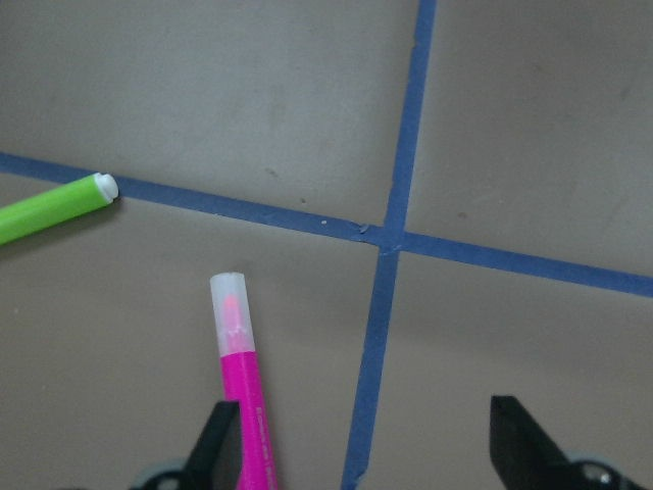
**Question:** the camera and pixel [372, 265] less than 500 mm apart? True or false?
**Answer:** True

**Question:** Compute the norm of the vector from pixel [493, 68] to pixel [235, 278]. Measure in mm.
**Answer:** 180 mm

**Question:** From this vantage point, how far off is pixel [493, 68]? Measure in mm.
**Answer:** 261 mm

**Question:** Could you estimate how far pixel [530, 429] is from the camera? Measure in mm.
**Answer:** 126 mm

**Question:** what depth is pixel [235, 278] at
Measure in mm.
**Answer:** 214 mm

